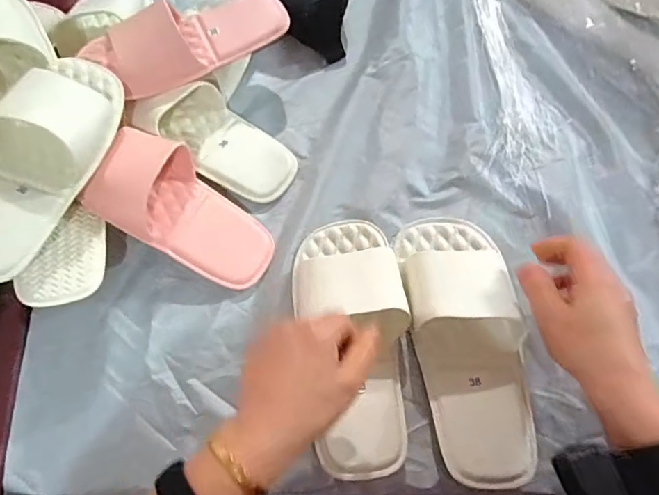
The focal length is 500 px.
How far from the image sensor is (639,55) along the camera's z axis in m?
0.594

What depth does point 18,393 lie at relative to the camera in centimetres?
44.1

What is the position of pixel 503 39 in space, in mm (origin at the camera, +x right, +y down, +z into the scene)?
(201, -244, 623)

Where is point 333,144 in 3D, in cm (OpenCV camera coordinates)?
(0.2, -11.4, 56.5)

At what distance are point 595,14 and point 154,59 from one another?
49.3cm

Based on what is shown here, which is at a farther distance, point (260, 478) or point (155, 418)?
point (155, 418)

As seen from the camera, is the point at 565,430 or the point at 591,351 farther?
the point at 565,430

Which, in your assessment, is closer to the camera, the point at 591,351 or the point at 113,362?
the point at 591,351

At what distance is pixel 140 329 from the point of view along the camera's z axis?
468 mm

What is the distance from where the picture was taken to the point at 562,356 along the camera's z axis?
0.404m

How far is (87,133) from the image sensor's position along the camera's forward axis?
0.423 m

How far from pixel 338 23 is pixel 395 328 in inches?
14.67

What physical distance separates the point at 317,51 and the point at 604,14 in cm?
32.2

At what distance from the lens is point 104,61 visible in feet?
1.671

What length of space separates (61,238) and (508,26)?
1.872 ft

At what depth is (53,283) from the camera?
416 millimetres

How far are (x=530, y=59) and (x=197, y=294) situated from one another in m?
0.480

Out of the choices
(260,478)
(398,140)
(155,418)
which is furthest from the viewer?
(398,140)

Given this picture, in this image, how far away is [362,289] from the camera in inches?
17.93

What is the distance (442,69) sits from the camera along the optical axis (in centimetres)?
61.0

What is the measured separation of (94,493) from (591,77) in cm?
67.0

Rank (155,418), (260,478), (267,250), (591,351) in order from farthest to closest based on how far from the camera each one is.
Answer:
1. (267,250)
2. (155,418)
3. (591,351)
4. (260,478)

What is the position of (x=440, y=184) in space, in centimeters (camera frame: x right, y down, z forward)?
(11.4, -6.7, 55.0)
